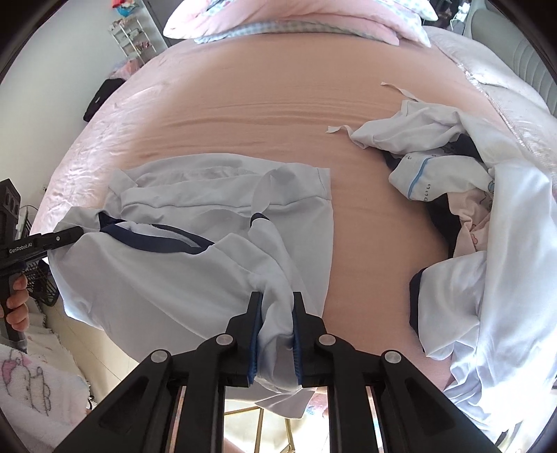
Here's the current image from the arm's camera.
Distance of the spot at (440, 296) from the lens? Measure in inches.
4.7
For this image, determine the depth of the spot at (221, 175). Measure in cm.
23.5
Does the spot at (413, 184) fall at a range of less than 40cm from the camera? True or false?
True
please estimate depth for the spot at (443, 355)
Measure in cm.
10.8
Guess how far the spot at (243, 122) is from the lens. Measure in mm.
278
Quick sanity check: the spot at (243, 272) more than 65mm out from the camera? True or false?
True
